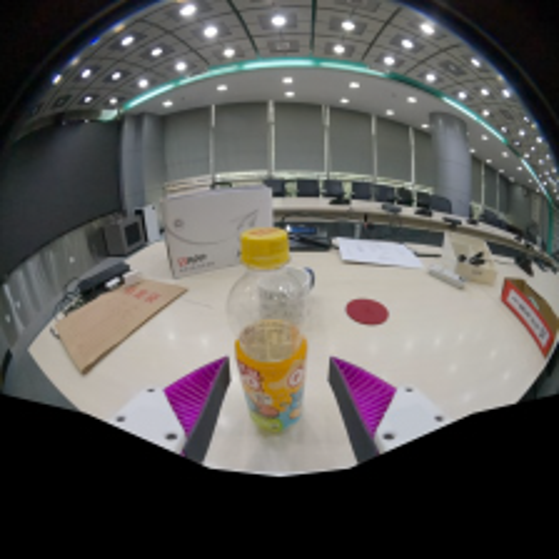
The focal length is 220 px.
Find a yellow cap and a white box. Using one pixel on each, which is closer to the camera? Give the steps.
Yellow cap: at (265, 250), depth ≈ 12.5 cm
White box: at (213, 228), depth ≈ 56.0 cm
Compare the depths: 12.5 < 56.0
Closer: yellow cap
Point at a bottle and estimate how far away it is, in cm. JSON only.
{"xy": [270, 333], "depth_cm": 13.5}
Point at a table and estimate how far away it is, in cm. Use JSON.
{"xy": [425, 355], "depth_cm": 28.3}
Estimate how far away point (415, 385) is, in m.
0.236
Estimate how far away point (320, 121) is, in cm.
421.5
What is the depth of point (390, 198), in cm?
479.6
